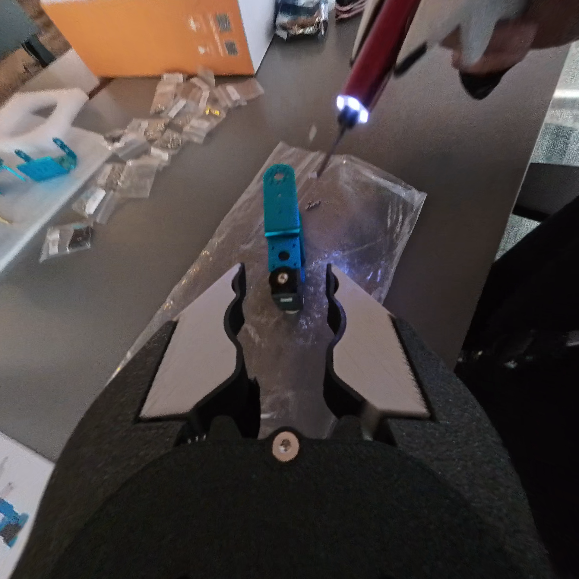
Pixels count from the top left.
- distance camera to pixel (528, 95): 262 mm
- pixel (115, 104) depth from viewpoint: 364 mm
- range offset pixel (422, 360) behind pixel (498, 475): 25 mm
